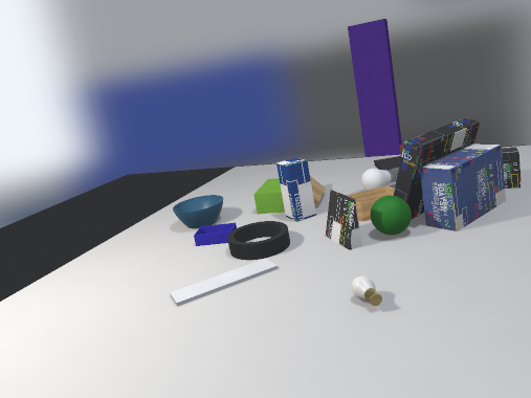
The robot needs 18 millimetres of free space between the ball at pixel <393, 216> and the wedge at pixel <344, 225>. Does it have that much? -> yes
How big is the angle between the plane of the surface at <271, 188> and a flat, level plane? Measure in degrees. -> 1°
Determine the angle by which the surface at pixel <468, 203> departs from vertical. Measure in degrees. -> 0°
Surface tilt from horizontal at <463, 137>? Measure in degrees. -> 70°
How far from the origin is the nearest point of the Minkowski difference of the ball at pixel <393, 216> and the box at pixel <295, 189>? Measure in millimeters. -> 135 millimetres
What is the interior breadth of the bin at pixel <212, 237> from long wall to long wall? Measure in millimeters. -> 37 millimetres
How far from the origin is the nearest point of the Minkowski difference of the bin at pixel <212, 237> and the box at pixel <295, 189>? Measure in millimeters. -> 96 millimetres
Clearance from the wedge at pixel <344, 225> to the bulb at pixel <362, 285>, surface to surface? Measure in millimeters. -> 122 millimetres
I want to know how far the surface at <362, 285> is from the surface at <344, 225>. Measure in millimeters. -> 167 millimetres
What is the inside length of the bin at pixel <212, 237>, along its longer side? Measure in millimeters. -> 60 millimetres
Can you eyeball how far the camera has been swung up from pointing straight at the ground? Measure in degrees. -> 74°
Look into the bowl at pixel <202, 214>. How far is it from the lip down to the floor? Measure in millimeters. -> 35 millimetres
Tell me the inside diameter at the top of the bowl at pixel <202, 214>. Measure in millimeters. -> 95 millimetres
